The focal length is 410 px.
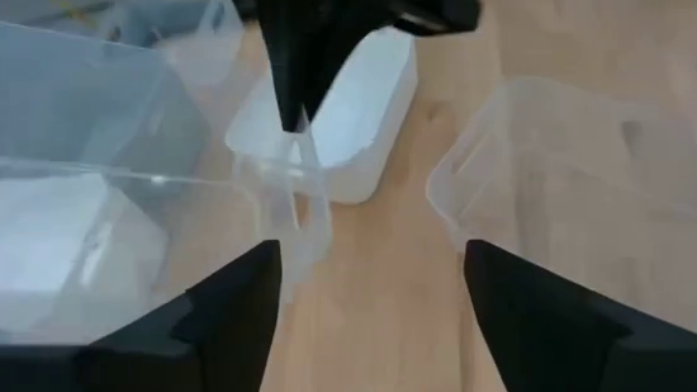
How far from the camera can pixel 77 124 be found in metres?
0.544

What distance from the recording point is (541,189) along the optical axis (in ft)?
1.176

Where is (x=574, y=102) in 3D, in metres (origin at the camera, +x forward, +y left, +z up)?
(0.390, -0.213, 0.089)

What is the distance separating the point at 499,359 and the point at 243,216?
1.233 feet

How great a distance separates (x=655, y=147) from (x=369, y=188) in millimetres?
244

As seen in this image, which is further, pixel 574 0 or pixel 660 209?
pixel 574 0

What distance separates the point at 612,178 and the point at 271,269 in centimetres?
34.7

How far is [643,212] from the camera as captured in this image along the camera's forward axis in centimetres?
32.6

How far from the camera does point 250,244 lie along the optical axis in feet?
1.369

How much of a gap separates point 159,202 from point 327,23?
1.151 feet

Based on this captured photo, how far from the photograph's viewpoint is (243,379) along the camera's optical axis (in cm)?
7.9

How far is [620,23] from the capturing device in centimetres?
42.0

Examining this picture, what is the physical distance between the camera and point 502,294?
3.48 inches

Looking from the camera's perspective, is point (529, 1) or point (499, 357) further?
point (529, 1)

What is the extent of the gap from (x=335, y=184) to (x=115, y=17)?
482mm

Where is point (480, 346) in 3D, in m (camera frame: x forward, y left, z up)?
(0.312, -0.099, -0.113)

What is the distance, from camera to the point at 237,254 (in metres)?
0.416

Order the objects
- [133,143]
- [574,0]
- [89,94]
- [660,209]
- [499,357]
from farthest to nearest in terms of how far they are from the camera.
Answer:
[89,94] → [574,0] → [133,143] → [660,209] → [499,357]

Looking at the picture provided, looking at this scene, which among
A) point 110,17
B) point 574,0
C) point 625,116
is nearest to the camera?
point 625,116

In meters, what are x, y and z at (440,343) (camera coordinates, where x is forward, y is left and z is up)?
(0.321, -0.071, -0.114)

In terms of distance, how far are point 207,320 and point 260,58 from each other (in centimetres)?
55.0

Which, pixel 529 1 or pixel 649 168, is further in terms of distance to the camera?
pixel 529 1

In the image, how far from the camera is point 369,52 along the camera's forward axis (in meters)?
0.474
